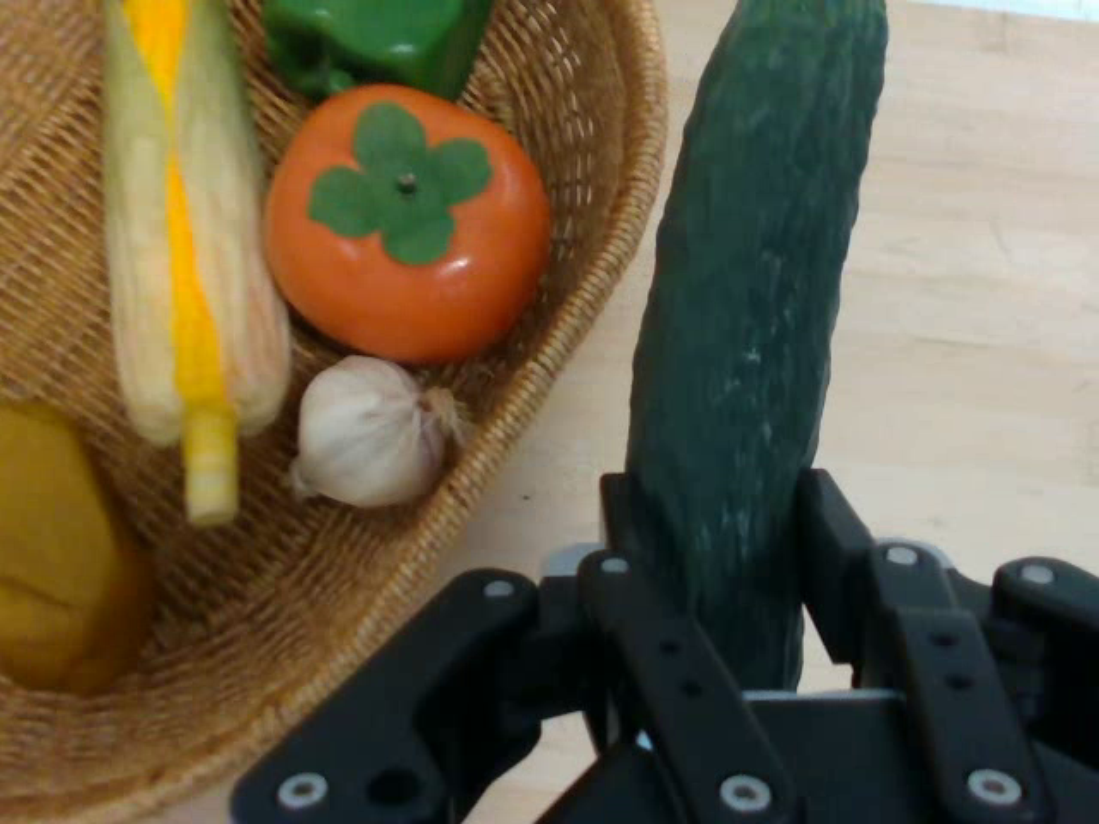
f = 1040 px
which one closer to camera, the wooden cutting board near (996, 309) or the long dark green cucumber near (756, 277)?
long dark green cucumber
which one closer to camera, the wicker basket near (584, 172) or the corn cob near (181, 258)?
corn cob
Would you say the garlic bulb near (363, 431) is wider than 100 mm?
no
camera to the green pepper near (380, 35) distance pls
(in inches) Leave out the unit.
13.0
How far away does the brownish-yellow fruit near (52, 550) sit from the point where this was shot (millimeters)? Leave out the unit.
309
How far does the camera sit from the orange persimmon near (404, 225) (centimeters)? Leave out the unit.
30.8
